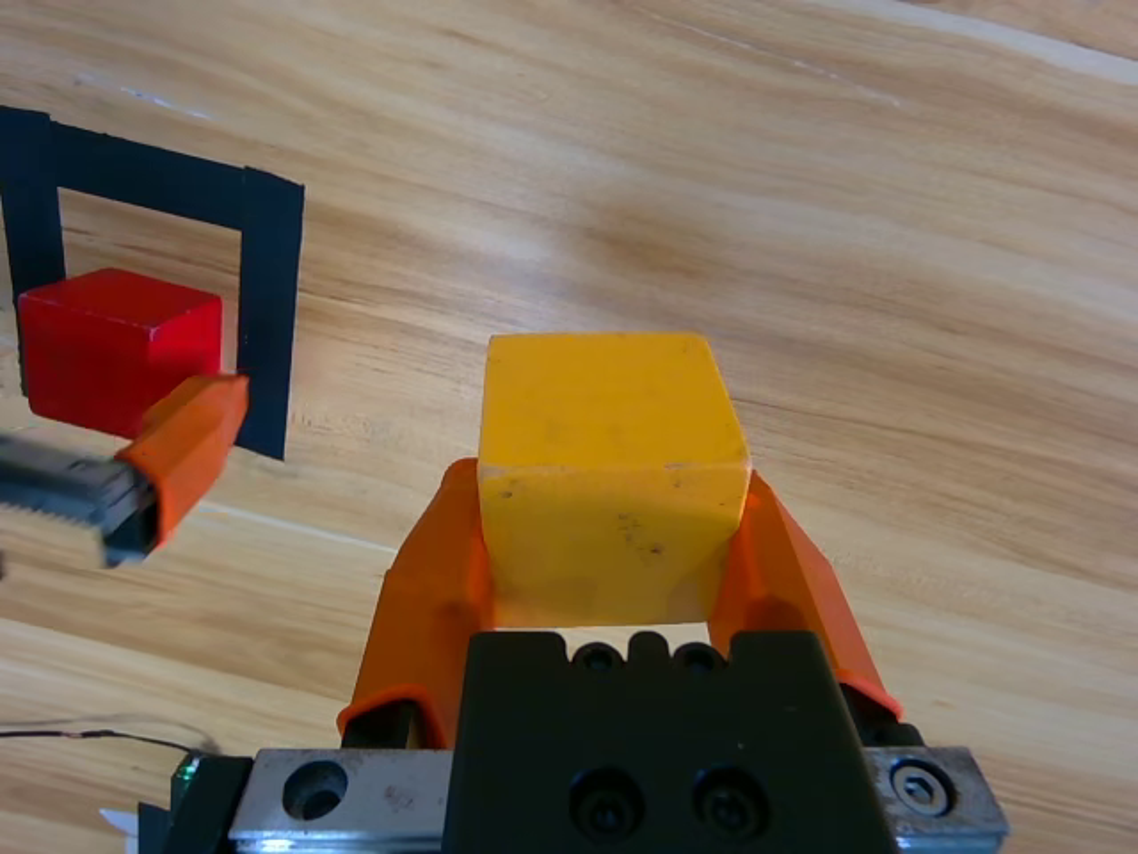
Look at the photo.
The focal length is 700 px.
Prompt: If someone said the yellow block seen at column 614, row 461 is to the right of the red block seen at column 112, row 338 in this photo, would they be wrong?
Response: no

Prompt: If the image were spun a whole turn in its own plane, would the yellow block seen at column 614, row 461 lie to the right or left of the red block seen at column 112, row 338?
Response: right

